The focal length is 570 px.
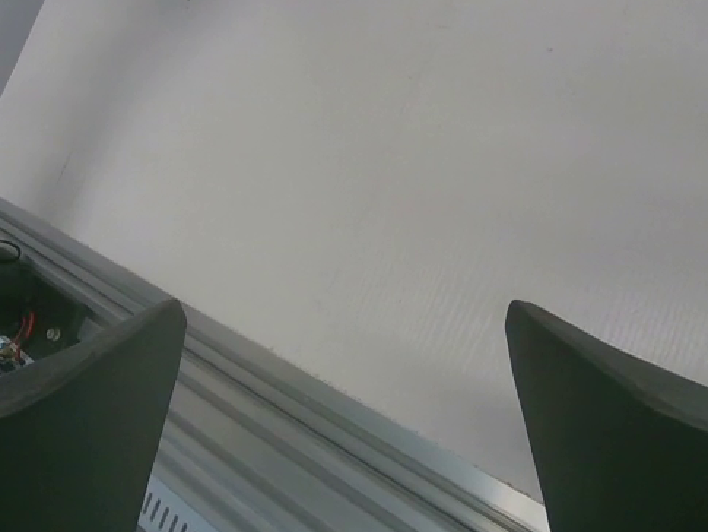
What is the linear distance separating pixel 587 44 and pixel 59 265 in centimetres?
52.0

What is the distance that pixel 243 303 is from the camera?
449mm

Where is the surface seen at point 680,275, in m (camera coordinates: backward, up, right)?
(-0.307, -0.005, 0.176)

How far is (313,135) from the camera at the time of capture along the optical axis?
452 mm

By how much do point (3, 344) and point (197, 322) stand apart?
0.890 feet

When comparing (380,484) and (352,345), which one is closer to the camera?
(380,484)

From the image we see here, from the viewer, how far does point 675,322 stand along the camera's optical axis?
30.5 centimetres

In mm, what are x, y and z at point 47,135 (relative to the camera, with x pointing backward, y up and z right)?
(-637, 150, -350)

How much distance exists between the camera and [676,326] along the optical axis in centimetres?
30.4

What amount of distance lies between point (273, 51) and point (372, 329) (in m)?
0.268

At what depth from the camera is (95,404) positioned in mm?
98

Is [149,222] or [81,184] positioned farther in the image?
[81,184]

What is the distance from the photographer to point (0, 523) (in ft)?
0.238

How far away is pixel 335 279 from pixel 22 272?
13.82 inches

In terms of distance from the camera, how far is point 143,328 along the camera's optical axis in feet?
0.395

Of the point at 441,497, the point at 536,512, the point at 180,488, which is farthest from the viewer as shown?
the point at 180,488

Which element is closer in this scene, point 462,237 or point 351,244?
point 462,237

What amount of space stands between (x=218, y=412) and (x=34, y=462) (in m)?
0.372

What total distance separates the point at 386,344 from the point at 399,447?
0.066 m

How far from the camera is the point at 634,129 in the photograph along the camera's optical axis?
13.23 inches

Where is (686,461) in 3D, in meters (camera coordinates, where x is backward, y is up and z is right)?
(-0.073, -0.025, 0.042)

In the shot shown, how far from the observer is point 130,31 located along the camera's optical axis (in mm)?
603

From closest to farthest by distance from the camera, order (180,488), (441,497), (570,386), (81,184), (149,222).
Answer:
(570,386), (441,497), (180,488), (149,222), (81,184)
